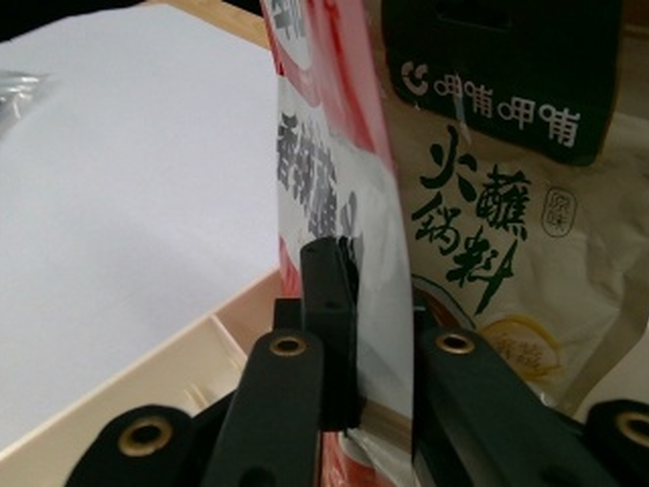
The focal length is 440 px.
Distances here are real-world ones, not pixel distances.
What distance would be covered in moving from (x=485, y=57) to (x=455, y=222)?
0.059 m

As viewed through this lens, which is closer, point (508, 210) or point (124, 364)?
point (508, 210)

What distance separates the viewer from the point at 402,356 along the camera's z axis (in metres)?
0.069

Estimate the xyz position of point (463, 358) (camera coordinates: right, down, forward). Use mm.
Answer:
(22, 18, 70)

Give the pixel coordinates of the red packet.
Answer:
(323, 153)

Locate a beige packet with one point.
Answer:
(512,234)

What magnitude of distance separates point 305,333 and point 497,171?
96 millimetres

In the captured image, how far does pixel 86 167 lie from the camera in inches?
13.63

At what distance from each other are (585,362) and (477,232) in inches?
2.02

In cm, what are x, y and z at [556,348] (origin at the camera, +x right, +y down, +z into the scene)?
(7.3, 3.3, 14.2)

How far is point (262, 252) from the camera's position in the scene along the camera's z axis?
0.280 m

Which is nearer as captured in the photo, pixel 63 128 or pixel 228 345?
pixel 228 345

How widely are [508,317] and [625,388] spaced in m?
0.037

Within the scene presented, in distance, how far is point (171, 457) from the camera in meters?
0.052

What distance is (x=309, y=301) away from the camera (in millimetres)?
81

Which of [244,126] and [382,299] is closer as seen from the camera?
[382,299]

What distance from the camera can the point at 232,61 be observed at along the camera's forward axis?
0.447 m

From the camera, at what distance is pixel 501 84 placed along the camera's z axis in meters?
0.121

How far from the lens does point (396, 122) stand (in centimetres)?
16.5
